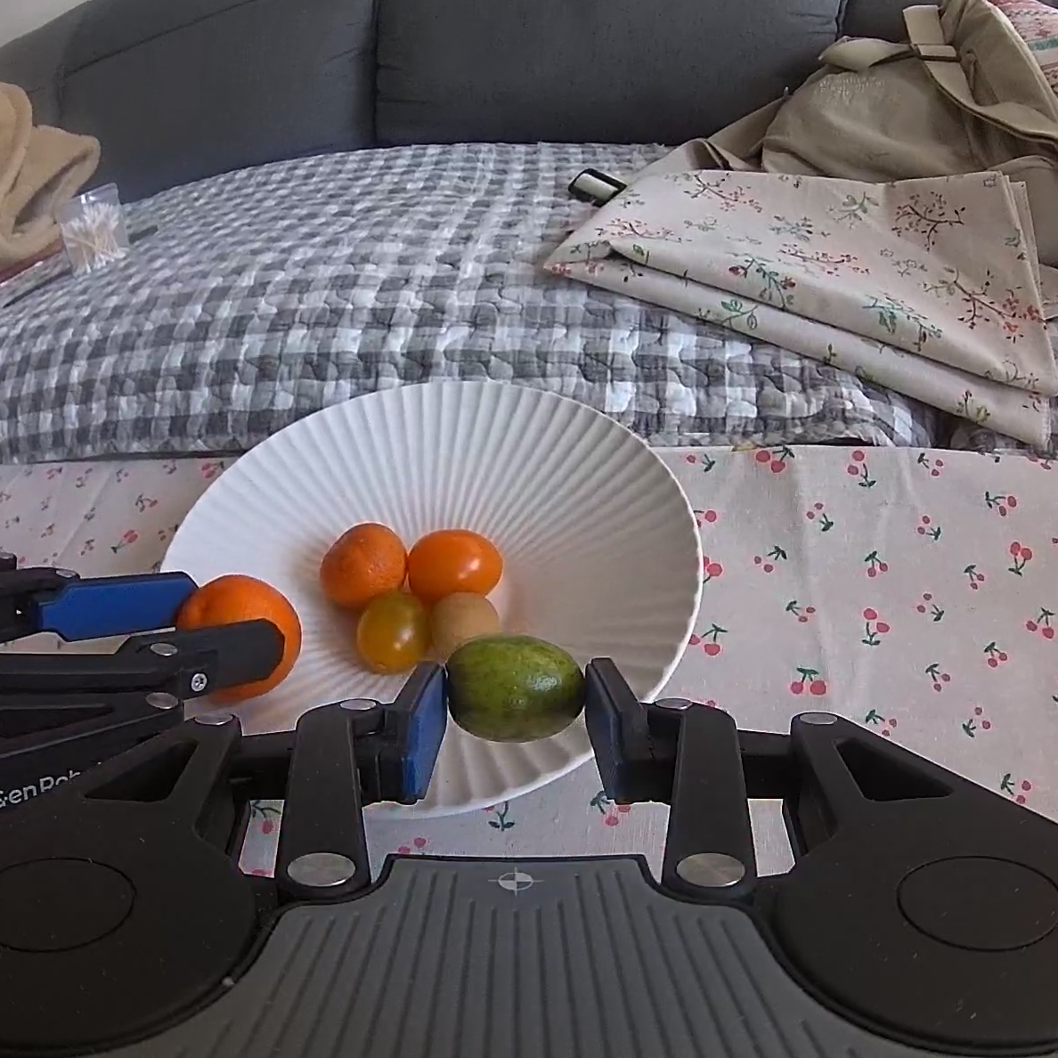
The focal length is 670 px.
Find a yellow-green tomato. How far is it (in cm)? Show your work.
Location: (391, 631)
Edges: (393, 591), (393, 674)
Size in the image = 674 - 591 = 83 px
Real size ≈ 3.1 cm
Distance = focal length * real size / size in the image = 670 * 3.1 / 83 = 25.0 cm
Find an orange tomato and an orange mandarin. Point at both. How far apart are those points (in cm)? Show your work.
Orange tomato: pixel (453, 565), depth ≈ 25.6 cm
Orange mandarin: pixel (364, 565), depth ≈ 25.3 cm
Offset across the image ≈ 3.5 cm
Depth offset = 25.6 - 25.3 = 0.3 cm
Straight-line distance = sqrt(offset across the image^2 + depth offset^2) = sqrt(3.5^2 + 0.3^2) = 3.5 cm
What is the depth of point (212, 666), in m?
0.161
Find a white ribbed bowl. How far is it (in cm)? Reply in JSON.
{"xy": [589, 470], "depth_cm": 28.8}
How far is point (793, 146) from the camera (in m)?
0.497
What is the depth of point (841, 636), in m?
0.243
